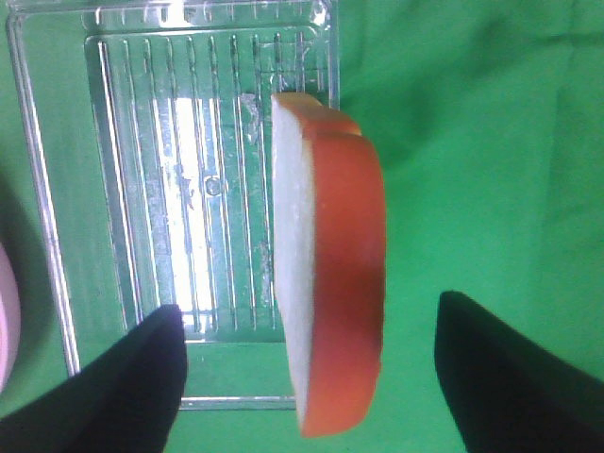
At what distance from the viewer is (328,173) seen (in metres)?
0.125

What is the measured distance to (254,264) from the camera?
26.4 cm

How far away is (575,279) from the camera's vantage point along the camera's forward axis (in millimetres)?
260

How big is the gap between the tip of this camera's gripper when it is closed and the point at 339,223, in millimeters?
29

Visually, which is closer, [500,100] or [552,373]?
[552,373]

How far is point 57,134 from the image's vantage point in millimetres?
254

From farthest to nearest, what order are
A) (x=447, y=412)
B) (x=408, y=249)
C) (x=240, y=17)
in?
(x=447, y=412), (x=408, y=249), (x=240, y=17)

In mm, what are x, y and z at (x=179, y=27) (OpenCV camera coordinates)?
(-62, -92, 240)

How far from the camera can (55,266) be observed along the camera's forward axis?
0.271 m

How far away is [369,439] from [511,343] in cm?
22.8

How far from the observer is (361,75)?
0.241 metres

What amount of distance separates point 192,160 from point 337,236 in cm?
15.4

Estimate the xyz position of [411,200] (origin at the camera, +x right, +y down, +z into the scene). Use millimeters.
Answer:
(59, -5, 254)

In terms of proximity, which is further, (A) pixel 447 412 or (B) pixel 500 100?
(A) pixel 447 412

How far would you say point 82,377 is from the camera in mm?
84

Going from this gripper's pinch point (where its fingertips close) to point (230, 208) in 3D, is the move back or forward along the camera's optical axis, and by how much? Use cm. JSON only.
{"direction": "forward", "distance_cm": 13.8}

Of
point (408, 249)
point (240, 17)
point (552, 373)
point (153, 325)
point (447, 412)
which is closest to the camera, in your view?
point (552, 373)

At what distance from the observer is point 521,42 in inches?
9.22

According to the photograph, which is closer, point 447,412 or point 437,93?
point 437,93

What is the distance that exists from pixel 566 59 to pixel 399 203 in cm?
10.7

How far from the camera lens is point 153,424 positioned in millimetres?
97

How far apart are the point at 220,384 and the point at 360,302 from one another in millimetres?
195

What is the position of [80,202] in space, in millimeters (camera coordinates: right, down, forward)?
(-122, -4, 261)

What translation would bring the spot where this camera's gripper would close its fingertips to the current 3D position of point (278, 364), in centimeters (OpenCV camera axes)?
(-1.4, 6.1, 15.9)

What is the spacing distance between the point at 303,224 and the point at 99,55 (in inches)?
6.72

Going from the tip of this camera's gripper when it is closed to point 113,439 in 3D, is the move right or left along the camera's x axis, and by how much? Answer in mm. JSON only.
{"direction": "left", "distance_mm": 31}

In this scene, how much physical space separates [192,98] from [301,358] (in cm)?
16.0
